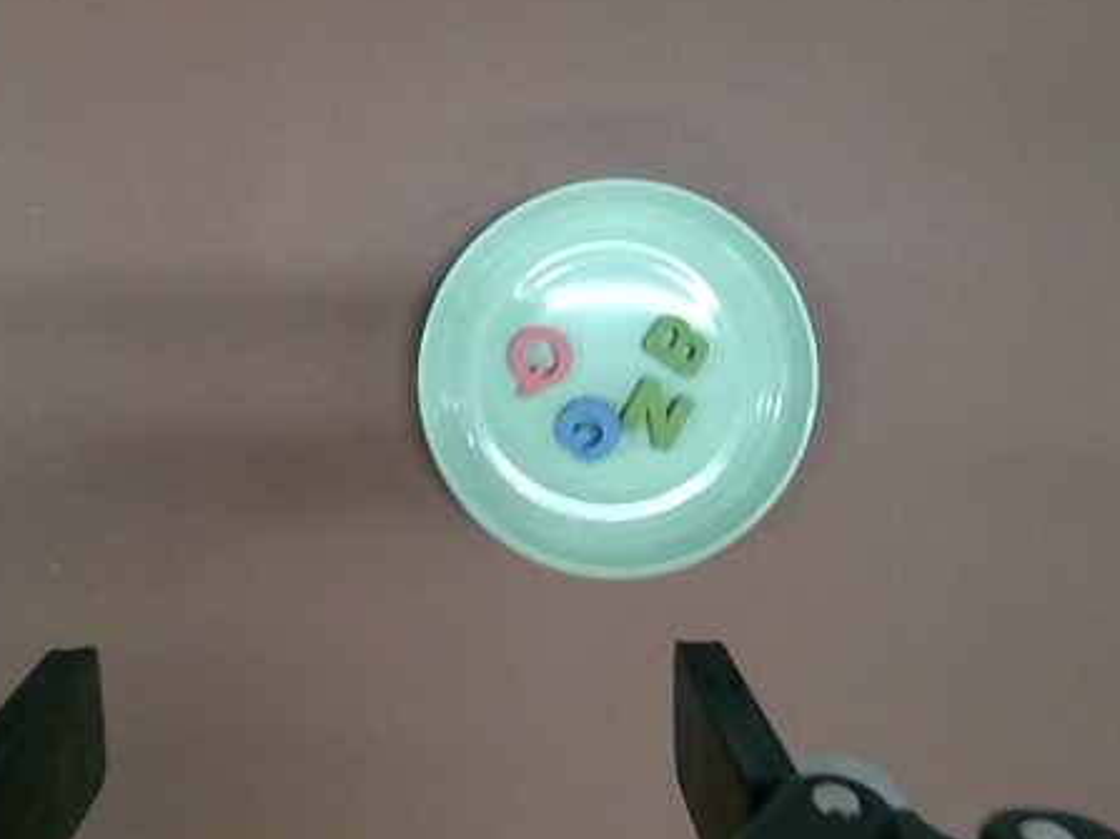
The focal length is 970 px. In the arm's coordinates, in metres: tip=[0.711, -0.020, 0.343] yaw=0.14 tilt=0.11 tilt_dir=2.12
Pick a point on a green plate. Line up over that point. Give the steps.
Green plate: at (622, 354)
Spot straight below the gripper: (454, 415)
Error right in the picture ≈ 0.087 m
Error up in the picture ≈ 0.029 m
Picture right, in the arm's axes = (cos(yaw), sin(yaw)) = (cos(0.14), sin(0.14)) = (0.990, 0.140)
Picture up, in the arm's axes = (-sin(yaw), cos(yaw)) = (-0.140, 0.990)
Move = error right * picture right + error up * picture up = 0.087 * (0.990, 0.140) + 0.029 * (-0.140, 0.990) = (0.082, 0.041) m
Target = tip + move = (0.711, -0.020) + (0.082, 0.041) = (0.793, 0.021) m
Distance to move = sqrt(0.082^2 + 0.041^2) = 0.092 m
Already lined up (within 0.02 m)? 0.092 >= 0.02, so no
